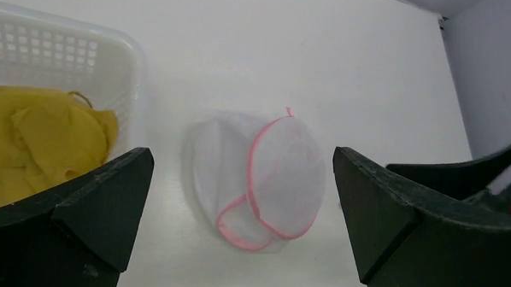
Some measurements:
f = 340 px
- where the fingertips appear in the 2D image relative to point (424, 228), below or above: above
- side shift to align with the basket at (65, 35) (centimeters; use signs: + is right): -18.6
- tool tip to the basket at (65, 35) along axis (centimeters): 19.4
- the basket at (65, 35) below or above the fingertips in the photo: above
